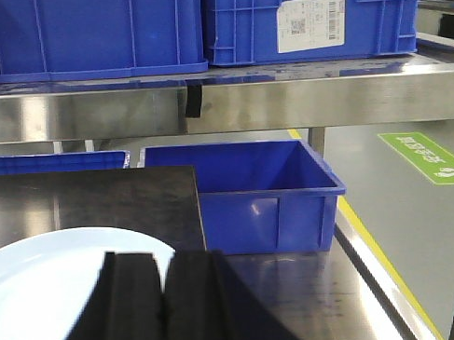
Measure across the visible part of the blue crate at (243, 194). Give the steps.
Real size ≈ 29.9 cm
Opposite edges: (241, 143), (246, 253)
Size in pixels = √((246 − 241)² + (253 − 143)²) = 110 px
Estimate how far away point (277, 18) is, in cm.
66.5
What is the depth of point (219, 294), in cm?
9.5
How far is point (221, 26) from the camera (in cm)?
67.2
